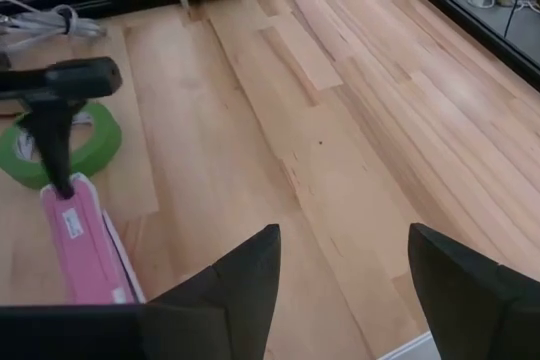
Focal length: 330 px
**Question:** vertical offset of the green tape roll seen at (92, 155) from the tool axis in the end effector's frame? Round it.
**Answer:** Down 4 centimeters.

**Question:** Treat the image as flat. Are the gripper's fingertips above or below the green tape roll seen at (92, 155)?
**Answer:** Below.

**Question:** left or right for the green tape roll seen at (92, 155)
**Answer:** Left.

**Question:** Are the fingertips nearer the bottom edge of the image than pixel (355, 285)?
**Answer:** No.

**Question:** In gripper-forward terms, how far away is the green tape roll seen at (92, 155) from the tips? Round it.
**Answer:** 25 centimeters.

